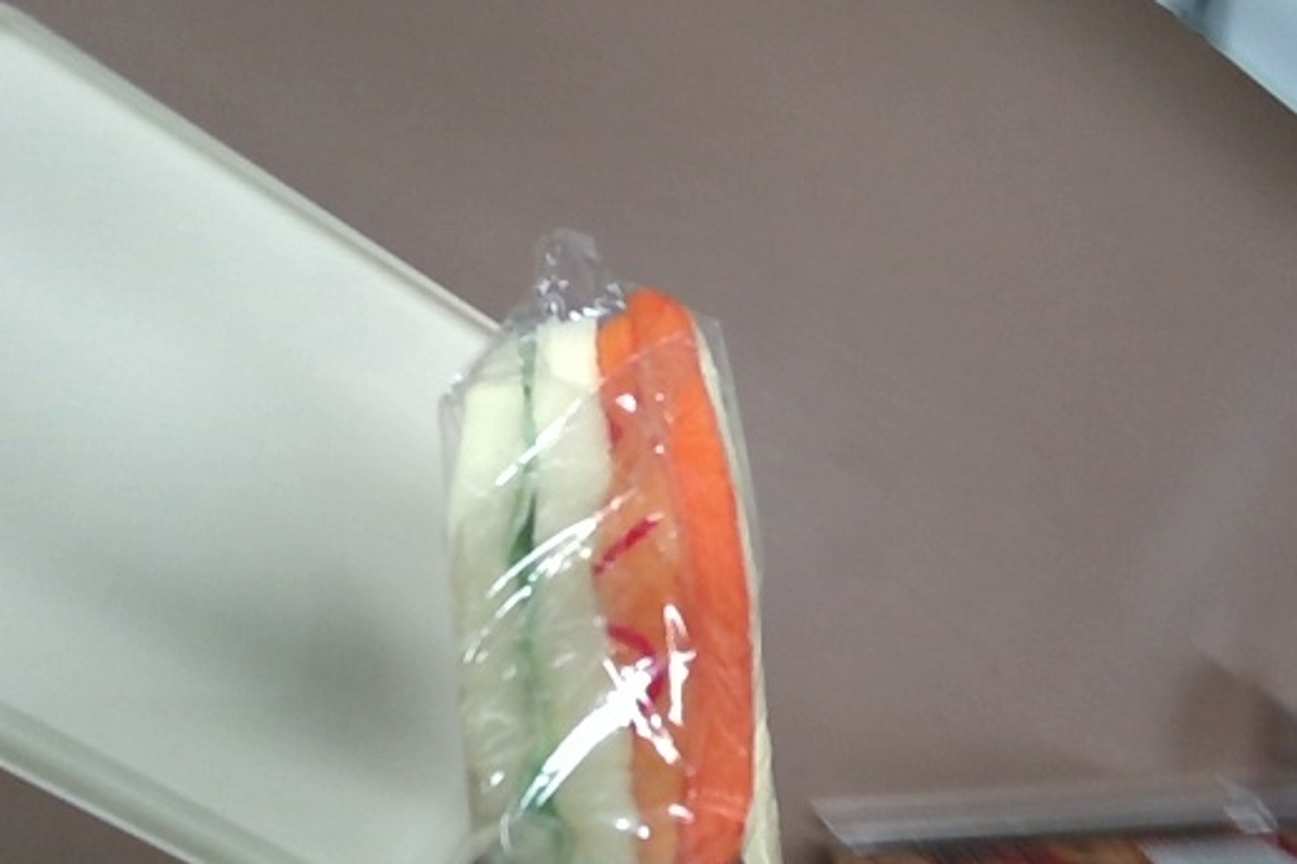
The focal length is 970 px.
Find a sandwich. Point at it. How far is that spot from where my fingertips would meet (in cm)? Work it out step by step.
Where the fingertips would meet: pixel (626, 828), depth ≈ 15.5 cm
Sandwich: pixel (604, 647), depth ≈ 13.9 cm
Forward = object depth − fingertip depth = 13.9 − 15.5 = -1.6 cm
Right of the fingertips ≈ -0.2 cm
Down from the fingertips ≈ -3.2 cm
Distance = √(forward² + right² + down²) = √((-1.6)² + (-0.2)² + (-3.2)²) = 3.6 cm
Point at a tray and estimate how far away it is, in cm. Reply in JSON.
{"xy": [98, 421], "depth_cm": 41.1}
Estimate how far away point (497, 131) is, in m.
0.441
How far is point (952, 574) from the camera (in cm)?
48.4
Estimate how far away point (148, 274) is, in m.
0.413
